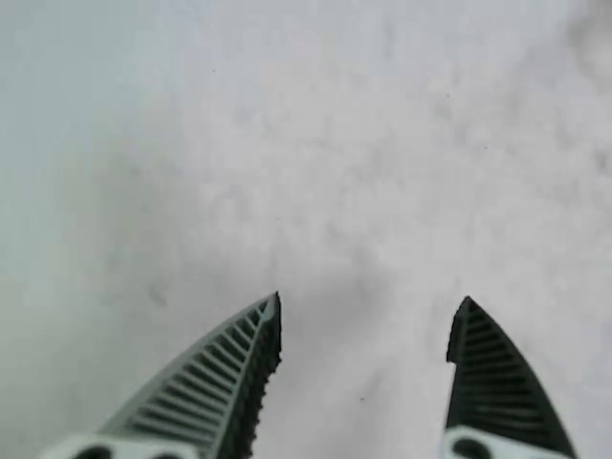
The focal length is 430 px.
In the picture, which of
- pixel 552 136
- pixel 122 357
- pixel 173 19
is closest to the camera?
pixel 552 136

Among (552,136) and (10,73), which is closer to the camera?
(552,136)

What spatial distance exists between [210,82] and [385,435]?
0.16m

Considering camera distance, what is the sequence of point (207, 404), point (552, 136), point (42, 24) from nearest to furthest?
point (207, 404) → point (552, 136) → point (42, 24)

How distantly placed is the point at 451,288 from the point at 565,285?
0.121 ft

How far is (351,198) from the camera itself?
17.1 centimetres

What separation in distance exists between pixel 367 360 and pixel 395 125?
9.1 cm

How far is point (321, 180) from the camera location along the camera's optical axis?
17.5 cm

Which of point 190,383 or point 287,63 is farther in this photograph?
point 287,63

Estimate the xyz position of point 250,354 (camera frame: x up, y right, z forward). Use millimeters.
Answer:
(-29, -13, 100)

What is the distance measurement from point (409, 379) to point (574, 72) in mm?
127

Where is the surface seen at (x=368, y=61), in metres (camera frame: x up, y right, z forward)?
(0.069, 0.025, 0.178)

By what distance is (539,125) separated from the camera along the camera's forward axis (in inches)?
6.23

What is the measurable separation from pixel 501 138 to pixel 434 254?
5.0cm

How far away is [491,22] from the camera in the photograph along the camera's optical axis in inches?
6.65

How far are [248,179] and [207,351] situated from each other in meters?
0.10

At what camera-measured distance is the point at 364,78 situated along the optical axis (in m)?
0.18

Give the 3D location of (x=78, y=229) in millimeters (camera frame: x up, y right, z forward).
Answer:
(0, -104, 199)

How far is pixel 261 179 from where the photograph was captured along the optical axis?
18.1cm

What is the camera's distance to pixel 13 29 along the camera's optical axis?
0.757ft

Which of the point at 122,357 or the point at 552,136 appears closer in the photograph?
the point at 552,136

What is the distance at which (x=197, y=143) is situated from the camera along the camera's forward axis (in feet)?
0.63

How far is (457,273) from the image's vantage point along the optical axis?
6.18 inches
